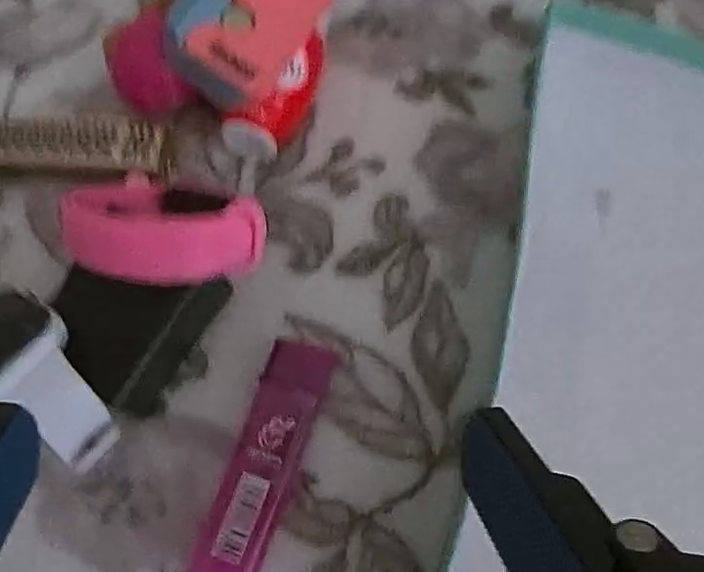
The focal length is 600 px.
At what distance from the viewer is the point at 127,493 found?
170 millimetres

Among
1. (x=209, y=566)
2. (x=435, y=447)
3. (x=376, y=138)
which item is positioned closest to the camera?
(x=209, y=566)

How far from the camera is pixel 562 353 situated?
184mm

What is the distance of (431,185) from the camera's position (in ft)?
0.674

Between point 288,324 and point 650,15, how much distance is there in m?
0.213

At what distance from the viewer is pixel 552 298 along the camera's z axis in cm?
19.0

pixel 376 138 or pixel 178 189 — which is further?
pixel 376 138

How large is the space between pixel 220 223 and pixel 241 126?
0.050m

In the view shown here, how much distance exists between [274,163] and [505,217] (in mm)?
83

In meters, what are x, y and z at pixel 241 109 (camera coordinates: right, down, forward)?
(-0.035, -0.057, 0.188)

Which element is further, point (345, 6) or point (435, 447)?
point (345, 6)

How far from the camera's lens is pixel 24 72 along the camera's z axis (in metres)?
0.223

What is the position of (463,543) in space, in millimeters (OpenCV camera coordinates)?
(35, 76, 166)

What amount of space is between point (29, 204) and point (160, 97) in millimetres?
66

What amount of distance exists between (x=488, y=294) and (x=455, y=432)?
4.5 centimetres

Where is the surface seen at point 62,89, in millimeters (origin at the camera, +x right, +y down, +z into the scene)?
(-118, -81, 219)

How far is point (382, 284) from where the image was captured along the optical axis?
0.637 feet

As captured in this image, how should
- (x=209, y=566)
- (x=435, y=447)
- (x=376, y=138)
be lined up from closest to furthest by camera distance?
(x=209, y=566), (x=435, y=447), (x=376, y=138)

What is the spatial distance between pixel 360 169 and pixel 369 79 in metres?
0.040

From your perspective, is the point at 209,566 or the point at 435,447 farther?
the point at 435,447

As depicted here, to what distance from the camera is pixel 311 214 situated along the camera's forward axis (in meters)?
0.201

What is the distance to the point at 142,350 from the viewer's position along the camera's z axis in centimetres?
15.8

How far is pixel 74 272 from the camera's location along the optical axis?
0.165 m
